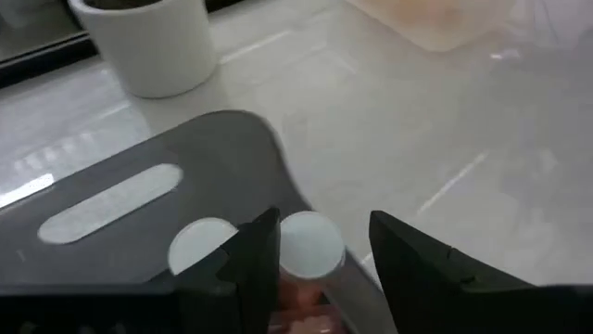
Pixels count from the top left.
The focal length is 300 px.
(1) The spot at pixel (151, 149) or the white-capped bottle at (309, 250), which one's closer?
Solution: the white-capped bottle at (309, 250)
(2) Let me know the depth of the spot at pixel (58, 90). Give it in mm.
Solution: 289 mm
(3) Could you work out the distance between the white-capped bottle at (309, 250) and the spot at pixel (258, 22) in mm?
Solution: 328 mm
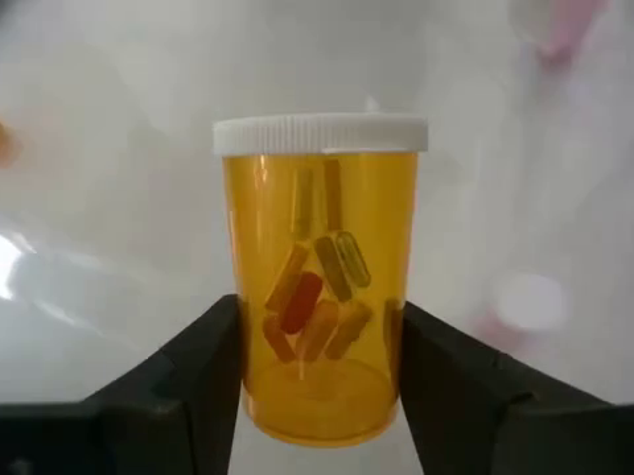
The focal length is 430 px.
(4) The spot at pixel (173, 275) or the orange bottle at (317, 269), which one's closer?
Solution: the orange bottle at (317, 269)
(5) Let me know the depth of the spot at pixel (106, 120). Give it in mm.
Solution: 339 mm
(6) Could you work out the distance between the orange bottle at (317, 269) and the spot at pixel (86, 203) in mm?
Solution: 292 mm
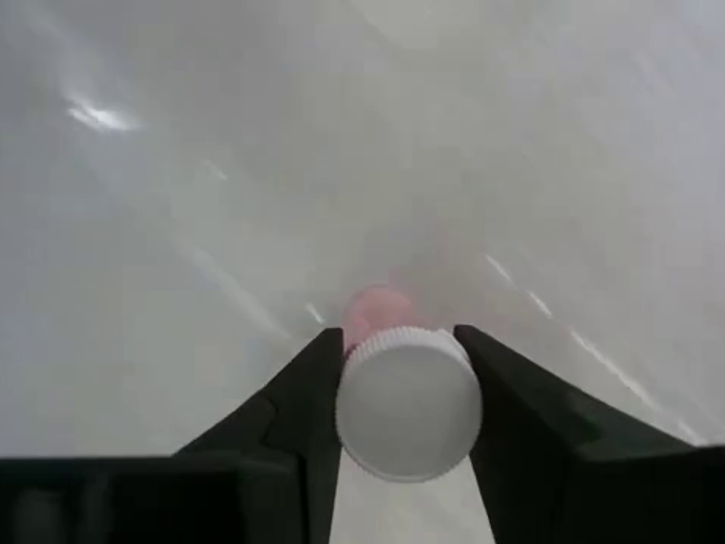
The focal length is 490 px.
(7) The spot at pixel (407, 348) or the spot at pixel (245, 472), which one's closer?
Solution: the spot at pixel (245, 472)
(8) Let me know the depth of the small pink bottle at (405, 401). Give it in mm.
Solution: 81 mm
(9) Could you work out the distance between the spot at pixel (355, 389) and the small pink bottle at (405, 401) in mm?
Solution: 8 mm
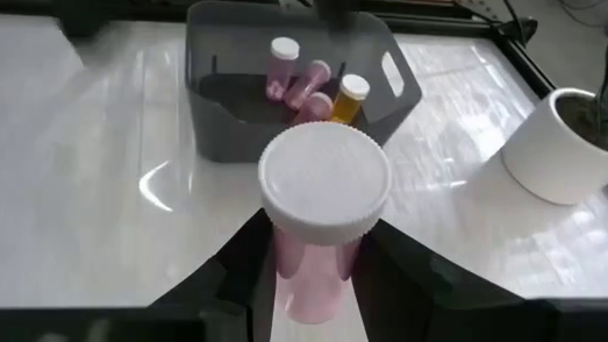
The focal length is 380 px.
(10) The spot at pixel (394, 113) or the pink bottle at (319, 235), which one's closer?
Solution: the pink bottle at (319, 235)
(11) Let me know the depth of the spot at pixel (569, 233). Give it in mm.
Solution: 359 mm
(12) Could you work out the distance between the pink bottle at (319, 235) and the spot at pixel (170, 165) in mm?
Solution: 278 mm
